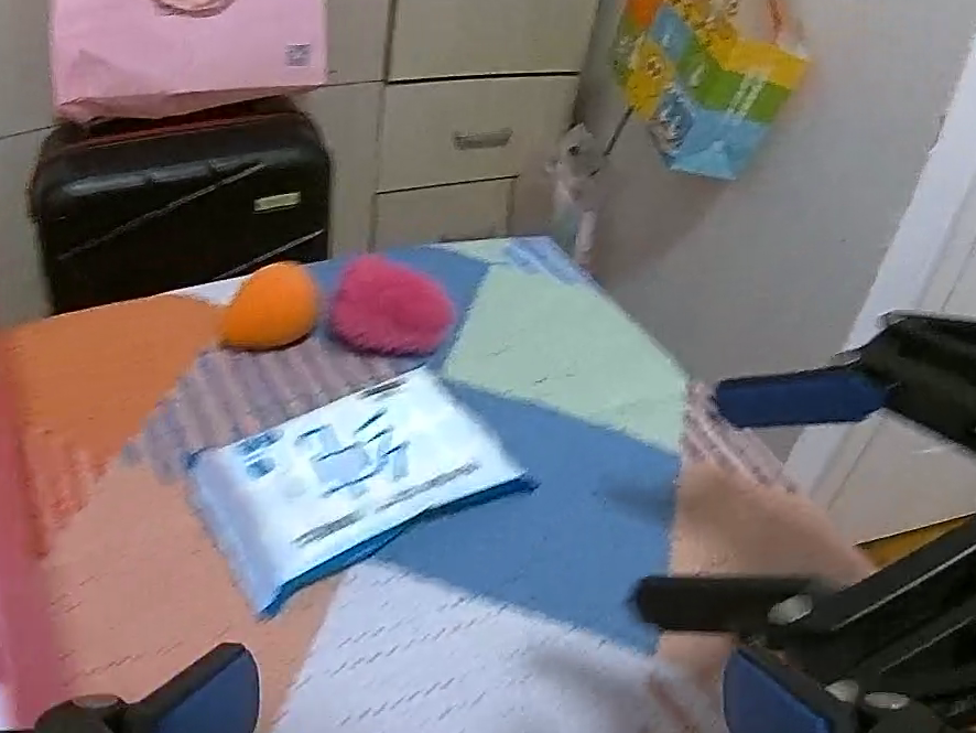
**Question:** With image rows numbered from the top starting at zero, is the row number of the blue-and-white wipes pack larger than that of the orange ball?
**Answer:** yes

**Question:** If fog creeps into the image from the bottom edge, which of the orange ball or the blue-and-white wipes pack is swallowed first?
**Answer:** the blue-and-white wipes pack

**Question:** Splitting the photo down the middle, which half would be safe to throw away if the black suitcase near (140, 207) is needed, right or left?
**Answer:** right

